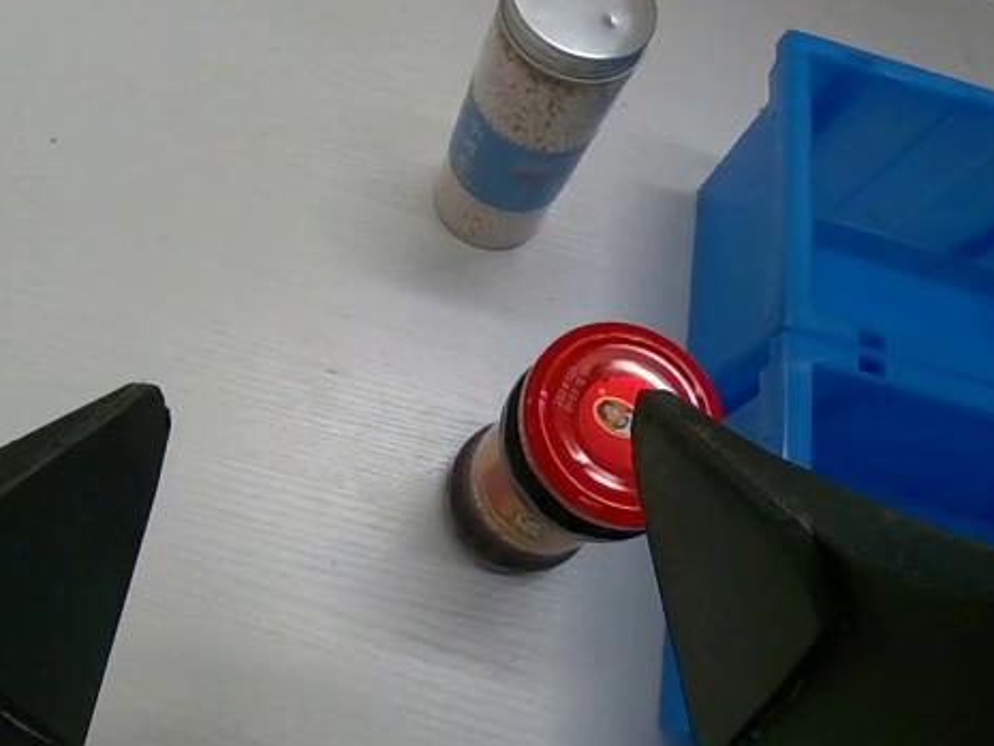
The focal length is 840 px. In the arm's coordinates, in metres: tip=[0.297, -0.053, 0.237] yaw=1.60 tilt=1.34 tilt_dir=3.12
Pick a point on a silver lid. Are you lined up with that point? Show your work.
Silver lid: pixel (580, 13)
Going straight down, the gripper lands at: (297, 583)
Offset right in the image ≈ 0.077 m
Offset up in the image ≈ 0.181 m
Image right, in the arm's axes = (cos(yaw), sin(yaw)) = (cos(1.60), sin(1.60)) = (-0.029, 1.000)
Image up, in the arm's axes = (-sin(yaw), cos(yaw)) = (-1.000, -0.029)
Move = offset right × image right + offset up × image up = 0.077 × (-0.029, 1.000) + 0.181 × (-1.000, -0.029) = (-0.183, 0.072) m
Target = tip + move = (0.297, -0.053) + (-0.183, 0.072) = (0.114, 0.019) m
Distance to move = √((-0.183)² + 0.072²) = 0.197 m
Lined up (within 0.02 m)? 0.197 ≥ 0.02, so no
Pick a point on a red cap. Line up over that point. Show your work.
Red cap: pixel (580, 390)
Going straight down, the gripper lands at: (297, 583)
Offset right in the image ≈ 0.073 m
Offset up in the image ≈ 0.042 m
Image right, in the arm's axes = (cos(yaw), sin(yaw)) = (cos(1.60), sin(1.60)) = (-0.029, 1.000)
Image up, in the arm's axes = (-sin(yaw), cos(yaw)) = (-1.000, -0.029)
Move = offset right × image right + offset up × image up = 0.073 × (-0.029, 1.000) + 0.042 × (-1.000, -0.029) = (-0.044, 0.072) m
Target = tip + move = (0.297, -0.053) + (-0.044, 0.072) = (0.253, 0.019) m
Distance to move = √((-0.044)² + 0.072²) = 0.084 m
Lined up already (within 0.02 m)? 0.084 ≥ 0.02, so no
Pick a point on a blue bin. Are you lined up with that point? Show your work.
Blue bin: pixel (907, 270)
Going straight down, the gripper lands at: (297, 583)
Offset right in the image ≈ 0.326 m
Offset up in the image ≈ 0.179 m
Image right, in the arm's axes = (cos(yaw), sin(yaw)) = (cos(1.60), sin(1.60)) = (-0.029, 1.000)
Image up, in the arm's axes = (-sin(yaw), cos(yaw)) = (-1.000, -0.029)
Move = offset right × image right + offset up × image up = 0.326 × (-0.029, 1.000) + 0.179 × (-1.000, -0.029) = (-0.188, 0.321) m
Target = tip + move = (0.297, -0.053) + (-0.188, 0.321) = (0.109, 0.268) m
Distance to move = √((-0.188)² + 0.321²) = 0.372 m
Lined up (within 0.02 m)? 0.372 ≥ 0.02, so no
